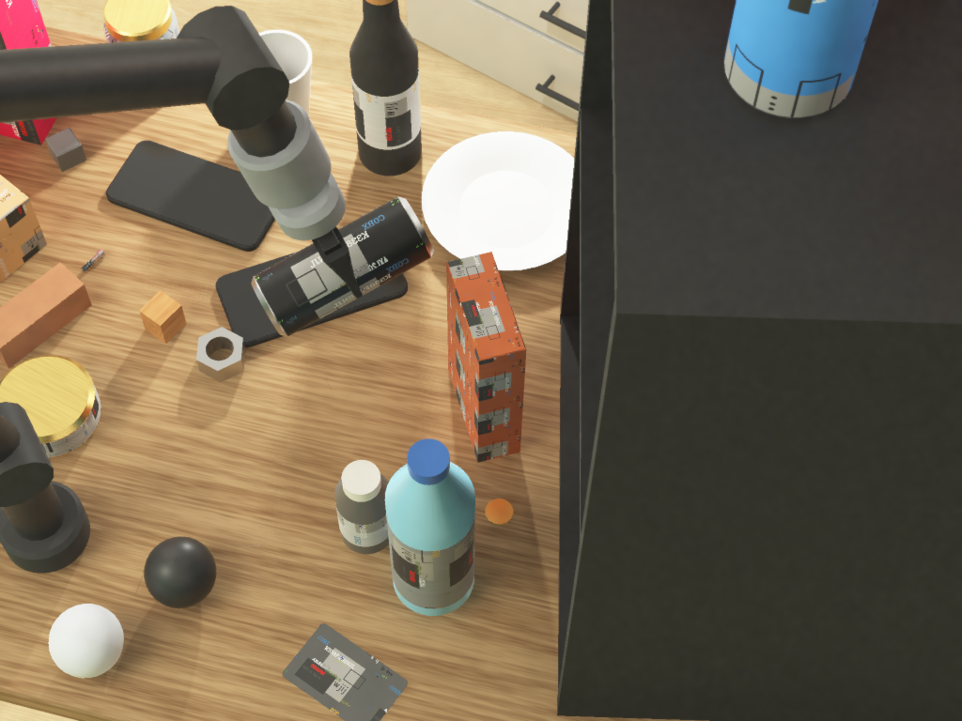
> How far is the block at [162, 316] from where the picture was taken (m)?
Approximately 1.42 m
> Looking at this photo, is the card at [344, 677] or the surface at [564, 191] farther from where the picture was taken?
The surface at [564, 191]
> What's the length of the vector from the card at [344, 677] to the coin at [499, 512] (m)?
Approximately 0.19 m
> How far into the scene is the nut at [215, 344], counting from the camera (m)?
Approximately 1.43 m
